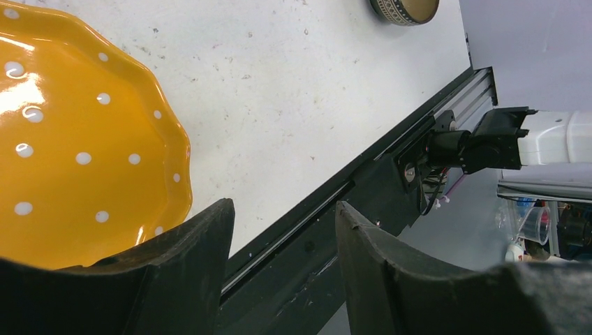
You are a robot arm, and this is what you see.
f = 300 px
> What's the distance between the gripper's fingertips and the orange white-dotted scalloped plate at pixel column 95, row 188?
Looks like 136 millimetres.
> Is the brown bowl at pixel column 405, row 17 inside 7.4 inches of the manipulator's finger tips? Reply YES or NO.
NO.
